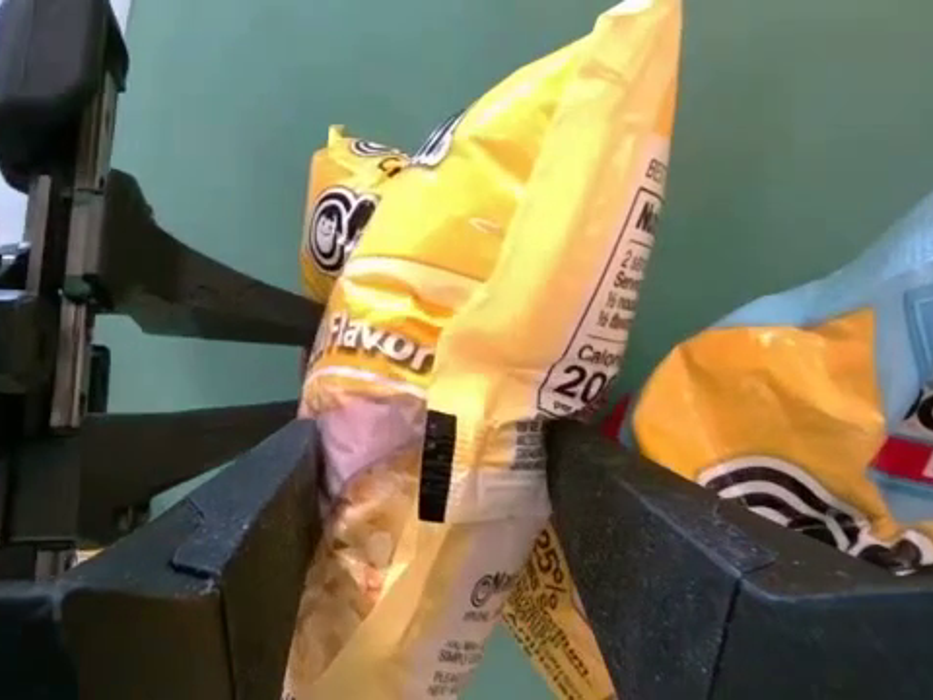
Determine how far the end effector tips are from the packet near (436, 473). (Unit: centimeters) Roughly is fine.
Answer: Around 2 centimeters to the packet near (436, 473).
